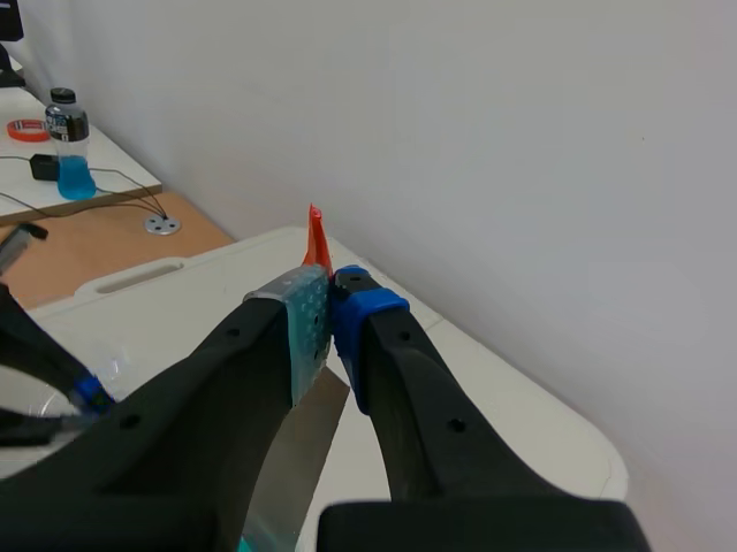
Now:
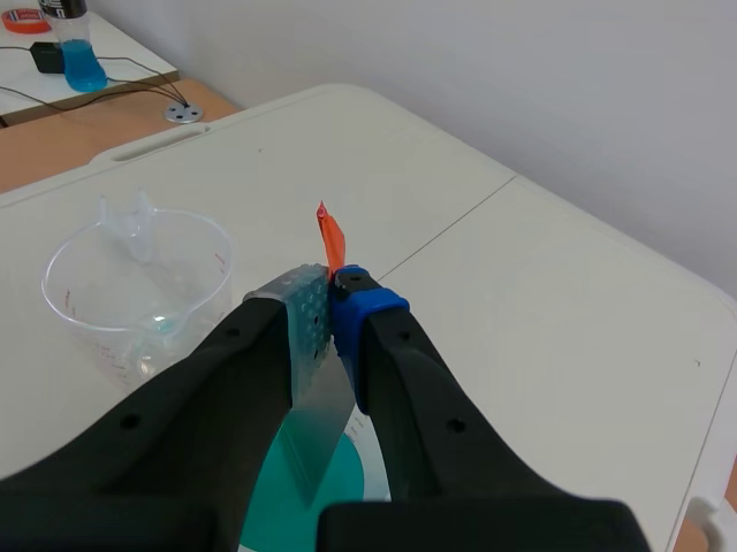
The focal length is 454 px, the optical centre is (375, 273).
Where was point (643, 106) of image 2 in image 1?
[541, 270]
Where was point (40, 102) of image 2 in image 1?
[31, 208]
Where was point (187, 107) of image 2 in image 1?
[165, 219]
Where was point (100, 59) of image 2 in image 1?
[92, 170]
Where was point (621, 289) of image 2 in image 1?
[519, 425]
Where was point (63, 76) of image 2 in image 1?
[56, 184]
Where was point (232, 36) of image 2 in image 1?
[214, 165]
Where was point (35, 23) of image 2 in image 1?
[36, 133]
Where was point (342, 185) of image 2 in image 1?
hidden
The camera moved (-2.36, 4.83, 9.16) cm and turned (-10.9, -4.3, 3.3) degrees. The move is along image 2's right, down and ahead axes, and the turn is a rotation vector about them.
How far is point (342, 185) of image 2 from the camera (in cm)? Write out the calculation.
In image 1: hidden, so can't triangulate
Depth by eye ~ 45.0 cm
